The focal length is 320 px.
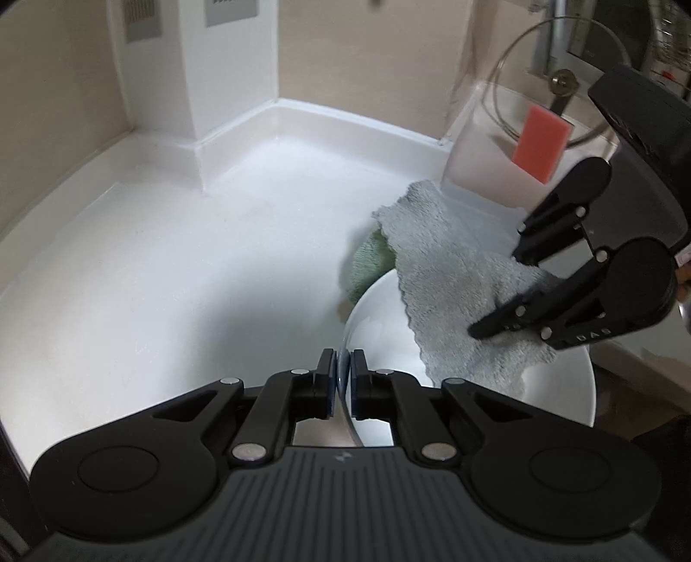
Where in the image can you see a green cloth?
[367,263]

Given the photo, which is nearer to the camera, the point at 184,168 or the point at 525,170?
the point at 184,168

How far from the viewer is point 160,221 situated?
0.996 ft

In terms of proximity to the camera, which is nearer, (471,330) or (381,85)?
(471,330)

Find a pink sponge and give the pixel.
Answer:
[541, 143]

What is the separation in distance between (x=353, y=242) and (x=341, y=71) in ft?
0.687

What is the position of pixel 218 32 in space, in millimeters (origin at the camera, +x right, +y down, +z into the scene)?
(-132, -260, 237)

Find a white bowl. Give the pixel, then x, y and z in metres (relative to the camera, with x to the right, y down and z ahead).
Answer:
(557, 389), at (0.135, 0.067, 0.167)

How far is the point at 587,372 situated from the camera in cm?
15.3

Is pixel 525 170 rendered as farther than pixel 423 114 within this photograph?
Yes

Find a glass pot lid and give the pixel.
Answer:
(510,78)

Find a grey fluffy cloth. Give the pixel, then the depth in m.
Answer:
(454,276), 0.192 m

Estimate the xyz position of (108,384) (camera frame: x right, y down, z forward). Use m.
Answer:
(-0.187, 0.078, 0.193)

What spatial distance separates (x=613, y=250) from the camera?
132 mm

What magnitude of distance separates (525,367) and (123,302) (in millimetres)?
322

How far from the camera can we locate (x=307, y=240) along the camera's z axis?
0.984 ft

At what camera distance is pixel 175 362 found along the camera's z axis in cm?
21.4

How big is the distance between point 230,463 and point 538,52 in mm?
841

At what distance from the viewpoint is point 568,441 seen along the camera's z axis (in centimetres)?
5.4

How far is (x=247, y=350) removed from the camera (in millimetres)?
227

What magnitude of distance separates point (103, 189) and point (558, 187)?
0.501 meters

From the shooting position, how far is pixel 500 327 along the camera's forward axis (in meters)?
0.189
